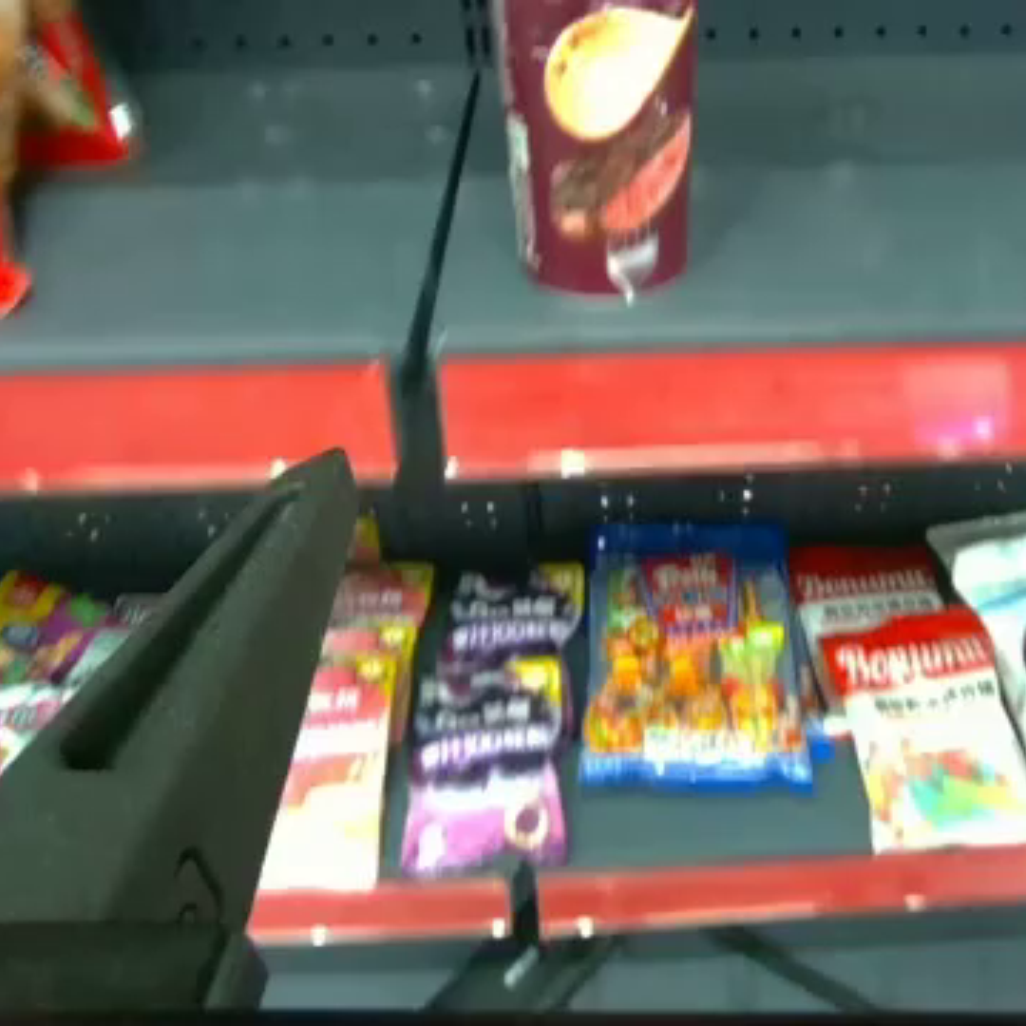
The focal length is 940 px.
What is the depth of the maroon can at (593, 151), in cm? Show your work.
Real span ≈ 6.2 cm
Edges: (508, 151), (693, 151)
Apparent span = 693 - 508 = 185 px
Depth = focal length · real span / apparent span = 940 · 6.2 / 185 = 31.5 cm
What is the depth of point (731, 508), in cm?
77.9
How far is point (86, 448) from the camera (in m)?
0.322
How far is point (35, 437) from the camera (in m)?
0.321
